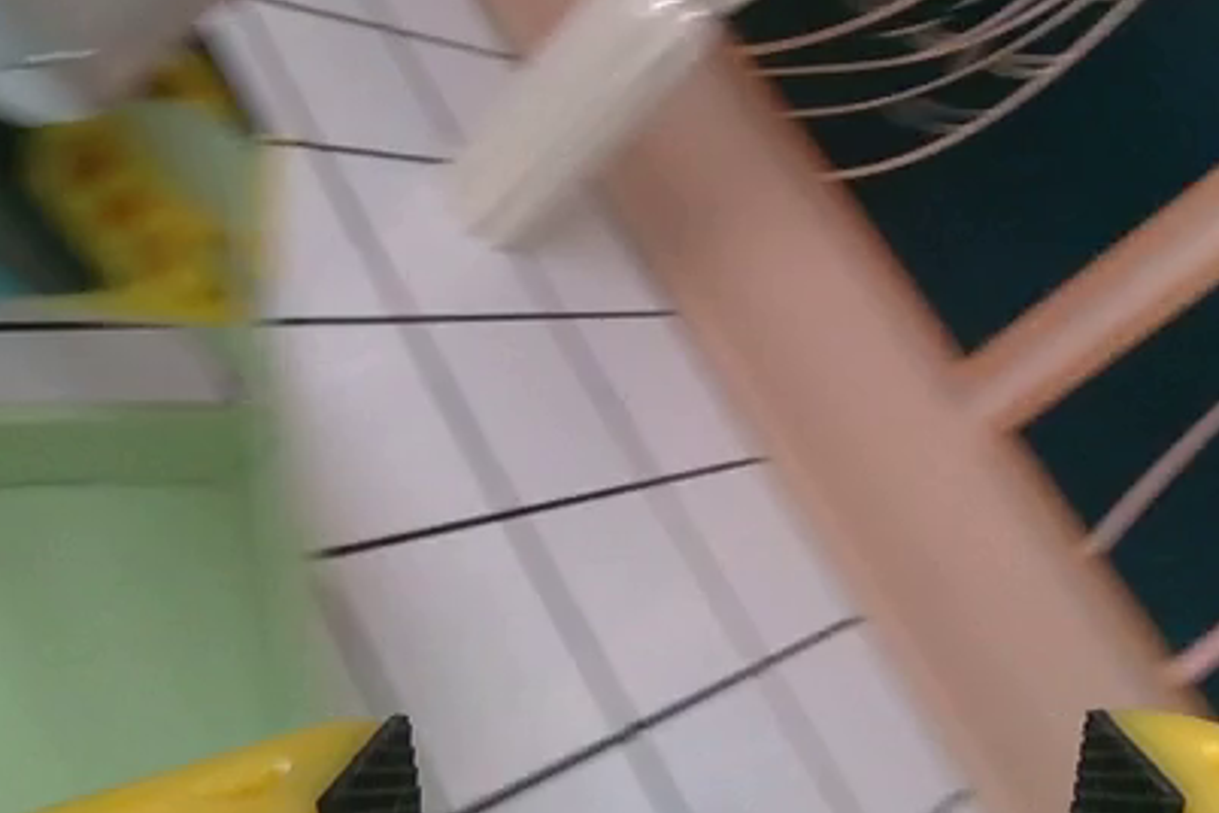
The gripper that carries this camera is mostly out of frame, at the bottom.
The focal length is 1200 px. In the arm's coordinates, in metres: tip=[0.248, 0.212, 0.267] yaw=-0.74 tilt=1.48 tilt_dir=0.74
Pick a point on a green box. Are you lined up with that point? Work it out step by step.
Green box: pixel (25, 602)
Where the gripper would land if it went straight down: below the image
Gap right in the image ≈ -0.035 m
Gap up in the image ≈ 0.175 m
Image right, in the arm's axes = (cos(yaw), sin(yaw)) = (cos(-0.74), sin(-0.74)) = (0.738, -0.674)
Image up, in the arm's axes = (-sin(yaw), cos(yaw)) = (0.674, 0.738)
Move = gap right × image right + gap up × image up = -0.035 × (0.738, -0.674) + 0.175 × (0.674, 0.738) = (0.092, 0.153) m
Target = tip + move = (0.248, 0.212) + (0.092, 0.153) = (0.340, 0.365) m
Length of the move = √(0.092² + 0.153²) = 0.179 m
Lined up (within 0.02 m)? 0.179 ≥ 0.02, so no
